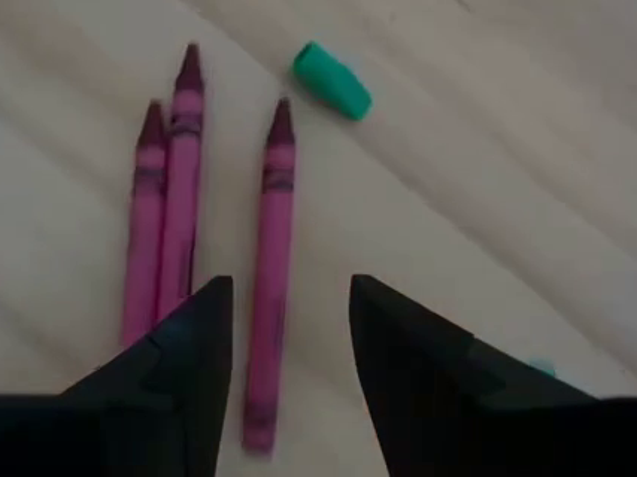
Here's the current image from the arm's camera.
The forward offset of the magenta wax crayon at pixel (275, 237) from the gripper's fingertips along the tool axis is two centimetres.
